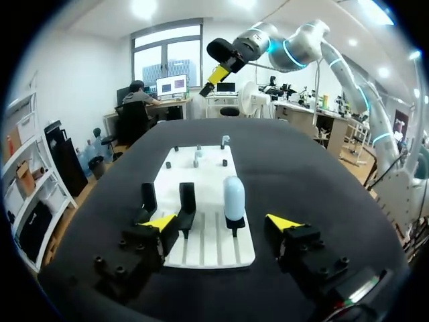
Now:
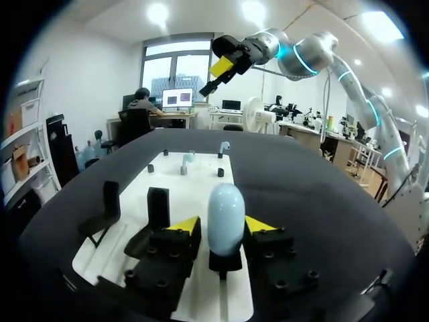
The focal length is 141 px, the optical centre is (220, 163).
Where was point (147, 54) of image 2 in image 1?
[136, 46]
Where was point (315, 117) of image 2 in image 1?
[310, 95]
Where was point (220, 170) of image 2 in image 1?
[224, 161]
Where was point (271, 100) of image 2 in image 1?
[266, 80]
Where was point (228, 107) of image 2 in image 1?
[223, 89]
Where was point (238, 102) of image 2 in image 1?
[233, 84]
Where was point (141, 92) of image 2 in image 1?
[136, 85]
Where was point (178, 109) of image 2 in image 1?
[173, 95]
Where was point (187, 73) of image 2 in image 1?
[178, 58]
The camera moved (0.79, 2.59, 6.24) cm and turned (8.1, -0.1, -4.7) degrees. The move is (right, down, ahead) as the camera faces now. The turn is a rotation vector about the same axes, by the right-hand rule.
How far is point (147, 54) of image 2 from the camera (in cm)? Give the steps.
In image 1: (136, 46)
Lens distortion: too large to triangulate
Depth ≈ 216.6 cm
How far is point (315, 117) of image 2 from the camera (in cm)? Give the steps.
In image 1: (310, 95)
Lens distortion: too large to triangulate
Depth ≈ 188.4 cm
